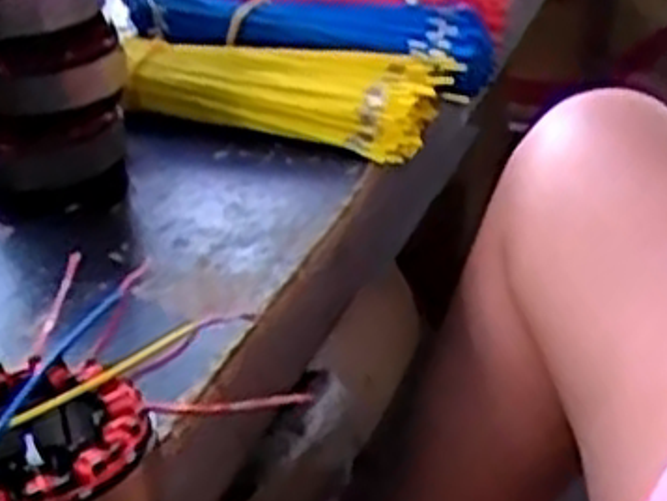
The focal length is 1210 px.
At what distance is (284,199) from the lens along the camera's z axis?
620 millimetres

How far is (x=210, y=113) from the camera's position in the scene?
27.32 inches

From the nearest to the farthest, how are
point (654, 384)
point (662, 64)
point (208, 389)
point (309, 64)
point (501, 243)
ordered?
point (208, 389) → point (654, 384) → point (501, 243) → point (309, 64) → point (662, 64)

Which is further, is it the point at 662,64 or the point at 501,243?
the point at 662,64

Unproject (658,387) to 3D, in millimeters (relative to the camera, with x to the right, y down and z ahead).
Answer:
(155, 66, 579)

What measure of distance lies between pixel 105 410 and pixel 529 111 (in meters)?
1.141

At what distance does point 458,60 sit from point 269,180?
14.4 cm

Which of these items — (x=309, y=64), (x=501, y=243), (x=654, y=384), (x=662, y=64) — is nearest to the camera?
(x=654, y=384)

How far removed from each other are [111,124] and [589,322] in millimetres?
265

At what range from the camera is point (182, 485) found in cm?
48.0

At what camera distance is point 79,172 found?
0.634 metres

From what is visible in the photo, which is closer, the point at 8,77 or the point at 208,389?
the point at 208,389

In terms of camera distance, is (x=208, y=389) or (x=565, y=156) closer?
(x=208, y=389)

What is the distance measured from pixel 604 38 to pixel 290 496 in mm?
1031

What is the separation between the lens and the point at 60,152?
2.049 feet

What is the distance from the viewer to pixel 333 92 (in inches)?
27.41

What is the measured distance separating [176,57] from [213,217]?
0.507 feet

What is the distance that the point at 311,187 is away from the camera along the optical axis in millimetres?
625

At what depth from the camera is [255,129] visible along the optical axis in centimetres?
68.9

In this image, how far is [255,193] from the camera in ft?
2.062

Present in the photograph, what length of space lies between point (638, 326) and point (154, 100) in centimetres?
30.0

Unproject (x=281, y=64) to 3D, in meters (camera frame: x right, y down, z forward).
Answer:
(-0.031, -0.109, 0.712)

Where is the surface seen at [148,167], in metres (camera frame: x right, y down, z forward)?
(-0.099, -0.044, 0.650)
